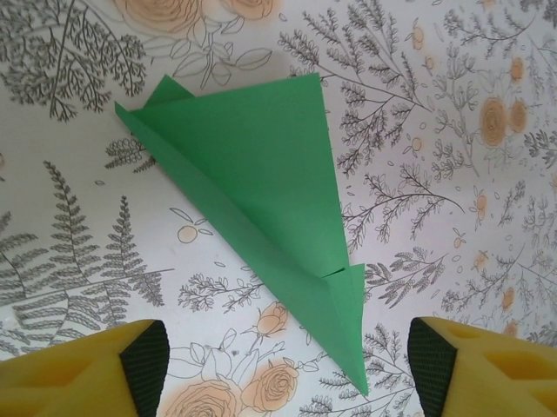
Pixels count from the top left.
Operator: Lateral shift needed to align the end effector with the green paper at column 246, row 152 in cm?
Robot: left 2 centimetres
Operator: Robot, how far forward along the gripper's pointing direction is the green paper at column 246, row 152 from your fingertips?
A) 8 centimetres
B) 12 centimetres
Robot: A
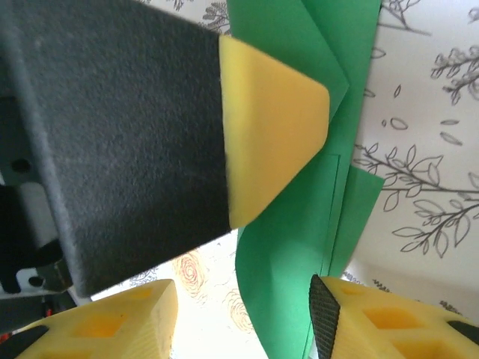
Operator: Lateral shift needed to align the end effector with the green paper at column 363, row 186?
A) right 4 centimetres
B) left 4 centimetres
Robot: A
